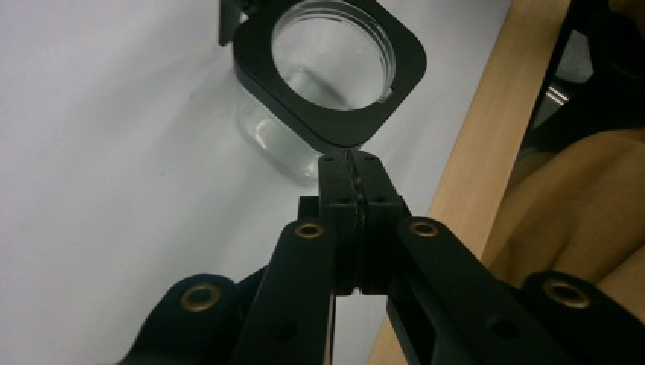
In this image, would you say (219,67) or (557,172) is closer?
(219,67)

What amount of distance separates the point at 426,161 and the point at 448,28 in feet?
0.41

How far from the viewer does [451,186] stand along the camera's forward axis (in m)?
0.25

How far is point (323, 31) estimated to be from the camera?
0.25 m

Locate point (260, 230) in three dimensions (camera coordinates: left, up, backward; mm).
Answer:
(38, -29, -202)

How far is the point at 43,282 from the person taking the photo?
17.0 cm

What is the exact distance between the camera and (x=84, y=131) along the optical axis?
0.625ft

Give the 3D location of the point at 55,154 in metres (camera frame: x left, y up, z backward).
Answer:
(0.150, 0.016, -0.184)

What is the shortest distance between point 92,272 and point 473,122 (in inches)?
10.99

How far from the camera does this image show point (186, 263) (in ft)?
0.62

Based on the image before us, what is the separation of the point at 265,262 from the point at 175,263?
0.05m

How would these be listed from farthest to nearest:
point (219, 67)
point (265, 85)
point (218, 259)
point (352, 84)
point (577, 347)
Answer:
point (352, 84) → point (219, 67) → point (218, 259) → point (265, 85) → point (577, 347)

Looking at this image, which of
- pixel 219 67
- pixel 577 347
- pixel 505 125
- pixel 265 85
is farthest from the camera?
pixel 505 125

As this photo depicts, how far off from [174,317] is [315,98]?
0.20 m

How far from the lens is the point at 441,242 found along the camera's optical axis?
0.219 feet

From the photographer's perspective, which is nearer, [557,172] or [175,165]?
[175,165]

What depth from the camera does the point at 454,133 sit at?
0.25 metres

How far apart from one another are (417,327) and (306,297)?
0.103 ft

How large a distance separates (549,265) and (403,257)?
9.69 inches

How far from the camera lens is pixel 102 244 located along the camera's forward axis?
0.18 metres

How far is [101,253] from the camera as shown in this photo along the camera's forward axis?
0.587 feet

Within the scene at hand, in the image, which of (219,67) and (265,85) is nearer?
(265,85)

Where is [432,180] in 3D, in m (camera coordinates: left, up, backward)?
(-0.080, 0.002, -0.239)
